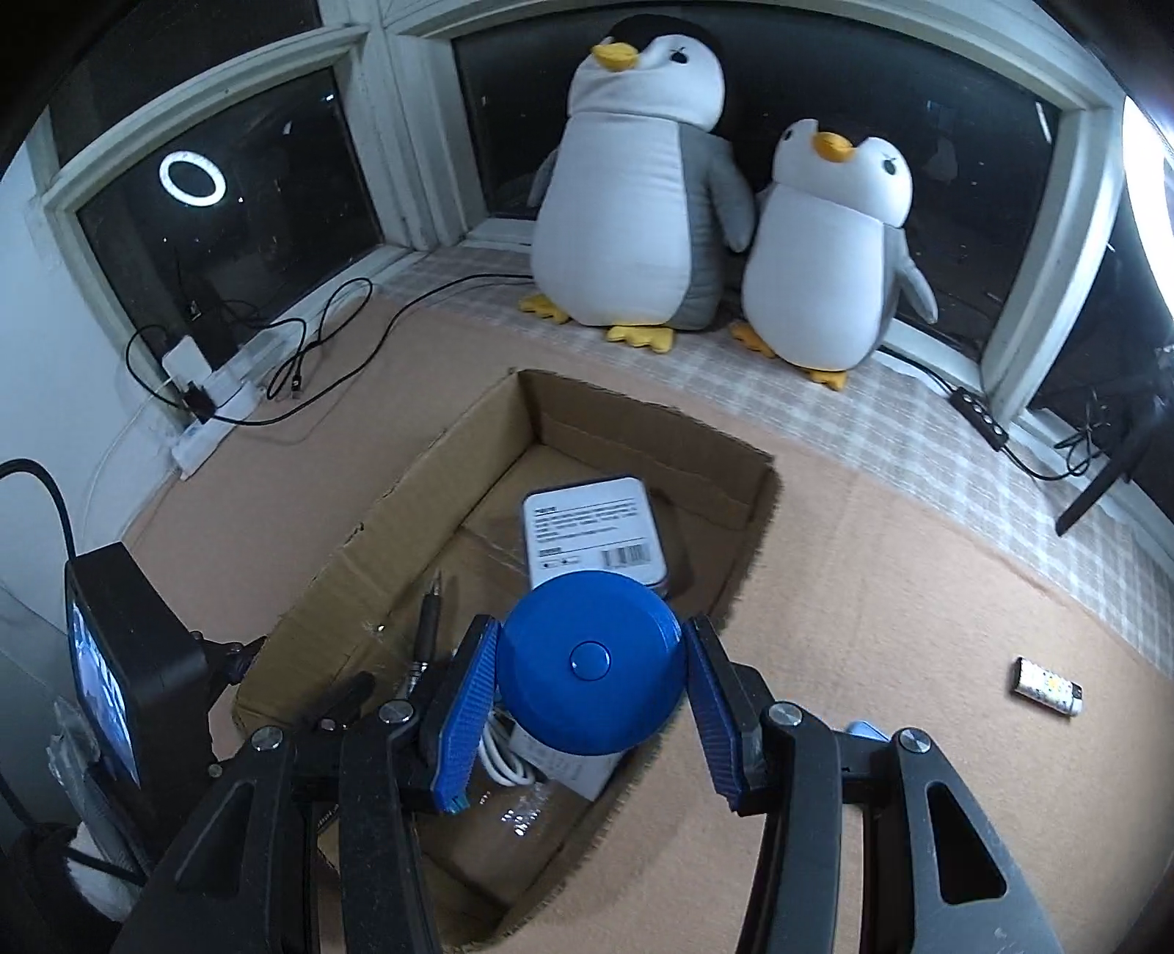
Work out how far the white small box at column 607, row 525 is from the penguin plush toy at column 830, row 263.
They're about 23.7 centimeters apart.

